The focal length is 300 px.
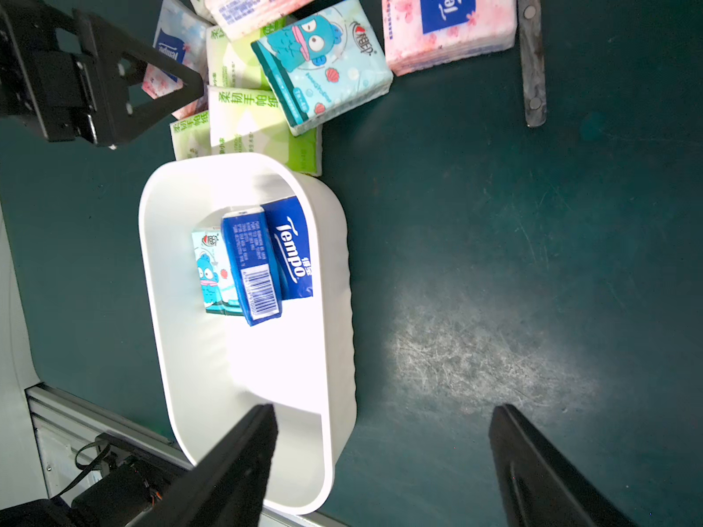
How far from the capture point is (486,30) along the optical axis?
0.15 m

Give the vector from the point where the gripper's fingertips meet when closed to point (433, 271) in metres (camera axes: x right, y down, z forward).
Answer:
(0.050, -0.044, 0.124)

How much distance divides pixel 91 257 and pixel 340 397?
394mm

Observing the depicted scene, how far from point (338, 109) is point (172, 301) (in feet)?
0.67

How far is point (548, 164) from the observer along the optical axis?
0.578 ft

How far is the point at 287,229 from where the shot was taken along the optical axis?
0.22 metres

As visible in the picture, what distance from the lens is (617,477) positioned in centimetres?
18.7

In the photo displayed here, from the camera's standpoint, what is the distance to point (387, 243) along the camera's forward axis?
9.11 inches

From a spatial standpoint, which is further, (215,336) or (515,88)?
(215,336)

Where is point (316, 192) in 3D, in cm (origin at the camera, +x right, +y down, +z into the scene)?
(-2.2, -4.3, 19.4)

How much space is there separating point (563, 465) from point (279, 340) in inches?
10.16

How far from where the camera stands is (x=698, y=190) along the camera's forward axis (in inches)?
5.81

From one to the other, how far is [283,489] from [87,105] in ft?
0.93

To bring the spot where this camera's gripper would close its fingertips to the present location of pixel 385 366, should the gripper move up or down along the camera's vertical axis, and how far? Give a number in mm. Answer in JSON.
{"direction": "down", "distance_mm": 31}

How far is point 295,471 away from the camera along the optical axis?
0.26 meters

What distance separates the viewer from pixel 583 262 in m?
0.18

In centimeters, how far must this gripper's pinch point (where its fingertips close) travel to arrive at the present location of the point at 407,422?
17.6

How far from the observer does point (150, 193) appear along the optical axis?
0.24 metres

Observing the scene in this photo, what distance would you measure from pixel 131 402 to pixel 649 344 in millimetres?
562

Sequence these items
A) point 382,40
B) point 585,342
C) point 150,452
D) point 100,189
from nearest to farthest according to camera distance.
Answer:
point 585,342 → point 382,40 → point 100,189 → point 150,452

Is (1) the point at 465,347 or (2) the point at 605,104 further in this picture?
(1) the point at 465,347

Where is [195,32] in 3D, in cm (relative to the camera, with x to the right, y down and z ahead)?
(-12.5, -17.4, 24.6)

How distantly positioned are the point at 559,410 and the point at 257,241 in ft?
0.78

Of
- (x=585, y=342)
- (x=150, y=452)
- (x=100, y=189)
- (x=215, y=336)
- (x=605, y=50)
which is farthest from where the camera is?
(x=150, y=452)

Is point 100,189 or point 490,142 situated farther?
point 100,189

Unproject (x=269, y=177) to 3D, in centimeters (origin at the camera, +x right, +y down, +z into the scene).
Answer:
(-6.5, -6.5, 24.2)

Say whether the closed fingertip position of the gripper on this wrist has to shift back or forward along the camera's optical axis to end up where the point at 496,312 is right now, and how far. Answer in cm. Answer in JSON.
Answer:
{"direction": "forward", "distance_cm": 10.9}
